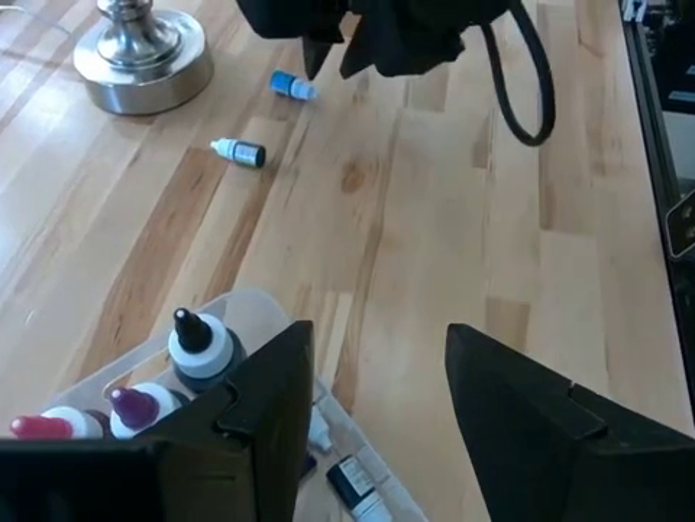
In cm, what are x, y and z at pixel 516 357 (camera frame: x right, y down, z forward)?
(3.1, 1.8, 8.7)

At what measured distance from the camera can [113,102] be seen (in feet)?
1.428

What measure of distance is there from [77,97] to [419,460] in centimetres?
45.4

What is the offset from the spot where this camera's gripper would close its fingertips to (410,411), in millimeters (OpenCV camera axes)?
(30, 75, 188)

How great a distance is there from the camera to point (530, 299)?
343 mm

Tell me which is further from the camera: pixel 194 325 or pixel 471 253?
pixel 471 253

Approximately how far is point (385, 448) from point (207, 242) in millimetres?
202

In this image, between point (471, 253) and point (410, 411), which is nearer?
point (410, 411)

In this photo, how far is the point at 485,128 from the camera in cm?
44.2

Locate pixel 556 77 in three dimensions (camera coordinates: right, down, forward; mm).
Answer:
(218, -191, 488)

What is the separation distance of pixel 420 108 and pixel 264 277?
0.234m

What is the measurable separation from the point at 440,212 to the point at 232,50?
29.9cm

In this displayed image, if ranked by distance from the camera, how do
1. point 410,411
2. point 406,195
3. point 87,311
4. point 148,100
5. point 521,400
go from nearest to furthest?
point 521,400, point 410,411, point 87,311, point 406,195, point 148,100

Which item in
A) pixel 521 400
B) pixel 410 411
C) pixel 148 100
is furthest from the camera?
pixel 148 100

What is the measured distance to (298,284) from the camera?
346 millimetres

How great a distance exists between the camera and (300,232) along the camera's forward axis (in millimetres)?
372

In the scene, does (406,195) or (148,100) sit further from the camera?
(148,100)

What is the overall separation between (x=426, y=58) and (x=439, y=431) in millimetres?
239

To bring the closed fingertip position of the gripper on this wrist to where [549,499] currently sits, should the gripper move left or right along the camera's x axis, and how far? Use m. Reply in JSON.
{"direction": "right", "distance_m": 0.019}

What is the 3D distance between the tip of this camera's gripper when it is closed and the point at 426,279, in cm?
24.6

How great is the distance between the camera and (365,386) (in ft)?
1.004

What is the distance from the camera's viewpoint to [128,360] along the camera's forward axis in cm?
31.0

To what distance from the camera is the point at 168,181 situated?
39.9 cm

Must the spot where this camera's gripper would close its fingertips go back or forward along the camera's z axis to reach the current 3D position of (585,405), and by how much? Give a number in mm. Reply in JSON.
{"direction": "back", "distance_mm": 41}

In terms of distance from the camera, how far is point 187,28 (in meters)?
0.464

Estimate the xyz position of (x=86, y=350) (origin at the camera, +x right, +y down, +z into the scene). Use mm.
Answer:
(-178, 61, 316)

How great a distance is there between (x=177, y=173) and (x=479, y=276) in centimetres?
26.7
